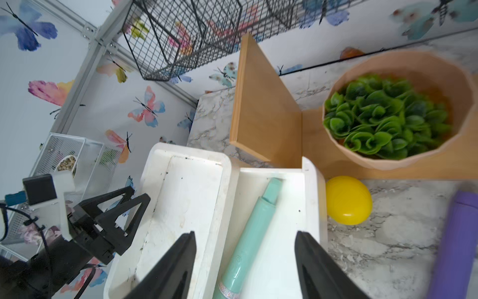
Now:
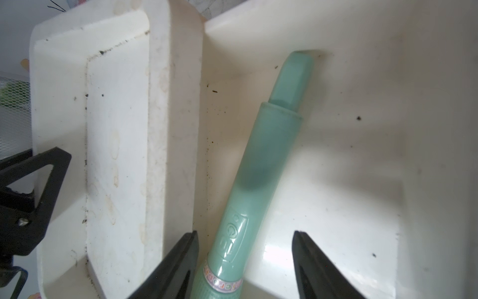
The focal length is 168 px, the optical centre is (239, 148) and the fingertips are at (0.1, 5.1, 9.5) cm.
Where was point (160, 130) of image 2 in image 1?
[220, 207]
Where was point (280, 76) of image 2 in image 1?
[267, 188]
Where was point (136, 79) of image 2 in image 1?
[207, 180]
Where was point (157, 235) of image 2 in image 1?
[211, 250]
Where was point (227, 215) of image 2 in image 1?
[237, 250]
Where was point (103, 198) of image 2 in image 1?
[167, 233]
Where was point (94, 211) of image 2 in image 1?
[155, 242]
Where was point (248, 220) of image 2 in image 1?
[247, 256]
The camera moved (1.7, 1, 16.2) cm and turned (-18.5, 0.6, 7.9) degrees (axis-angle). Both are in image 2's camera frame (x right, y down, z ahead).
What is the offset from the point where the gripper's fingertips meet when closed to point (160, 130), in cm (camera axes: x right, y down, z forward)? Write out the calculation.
Same point in image 1: (220, 207)
Lens distortion: small
With the camera's turn undone = (220, 207) rotated by (18.5, -0.6, -7.9) degrees = (224, 153)
Parallax in x = 224 − 160 = 64 px
Pixels from centre = 224 − 239 = -15 px
Depth = (focal length × move right − pixels from centre × move ahead) ÷ parallax = (168 × 1.7 − (-15) × 16.2) ÷ 64 = (285.6 − (-243)) ÷ 64 = 528.6 ÷ 64 = 8.3 cm
Right of the camera = (x − centre x) × depth ÷ focal length = (160 − 239) × 8.3 ÷ 168 = -3.9 cm
Down from the camera = (y − centre y) × depth ÷ focal length = (130 − 148) × 8.3 ÷ 168 = -0.9 cm
Offset = (right, down, depth) − fingertips = (-3.9, -0.9, 8.3) − (0.1, 5.1, 9.5) = (-4.0, -6.0, -1.2) cm
Would closing now pinch that exact spot? no
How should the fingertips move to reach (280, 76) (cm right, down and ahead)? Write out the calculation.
Same point in image 1: (267, 188)
Lens distortion: small, but non-square pixels can throw off triangulation
Estimated depth ≈ 11.8 cm
Right of the camera ≈ 2.8 cm
Down from the camera ≈ -4.7 cm
Offset = (right, down, depth) − fingertips = (2.8, -4.7, 11.8) − (0.1, 5.1, 9.5) = (2.7, -9.8, 2.3) cm
Would closing now pinch that exact spot? no
